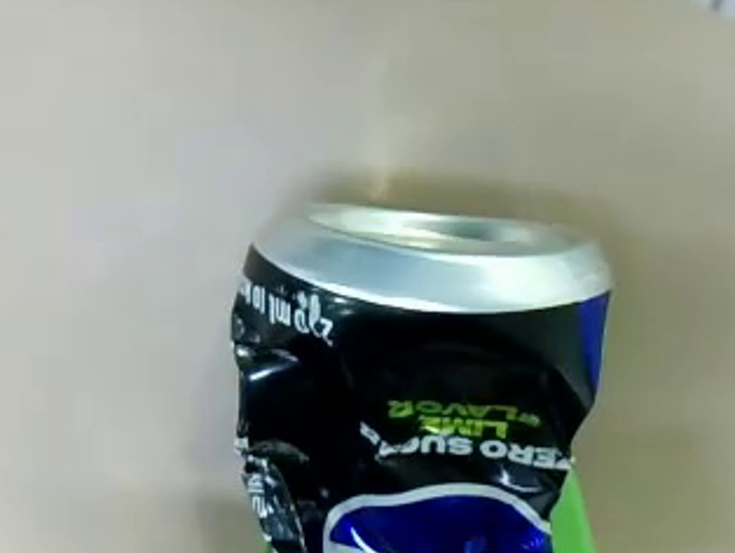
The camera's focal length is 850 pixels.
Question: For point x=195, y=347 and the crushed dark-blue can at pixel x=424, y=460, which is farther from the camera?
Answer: Probably point x=195, y=347.

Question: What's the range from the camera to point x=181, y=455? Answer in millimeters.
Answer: That's 155 millimeters.

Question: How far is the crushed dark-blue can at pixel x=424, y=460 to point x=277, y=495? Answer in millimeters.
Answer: I get 21 millimeters.

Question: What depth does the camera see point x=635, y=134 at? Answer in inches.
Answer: Maybe 5.4 inches.

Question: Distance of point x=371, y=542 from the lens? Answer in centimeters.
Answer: It's roughly 10.6 centimeters from the lens.

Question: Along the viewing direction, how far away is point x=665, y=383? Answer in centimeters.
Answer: The camera is 14.3 centimeters from point x=665, y=383.

